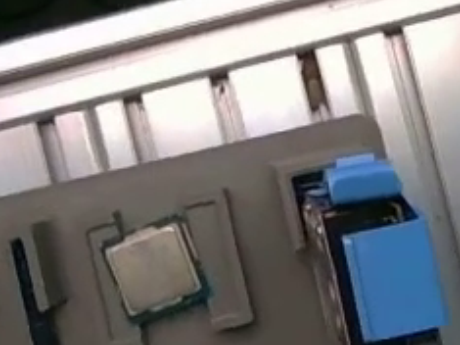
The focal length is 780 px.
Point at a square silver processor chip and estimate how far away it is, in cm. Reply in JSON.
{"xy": [153, 259], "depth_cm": 32.3}
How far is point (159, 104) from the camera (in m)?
0.34
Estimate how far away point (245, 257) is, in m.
0.34
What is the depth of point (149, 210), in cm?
33.2
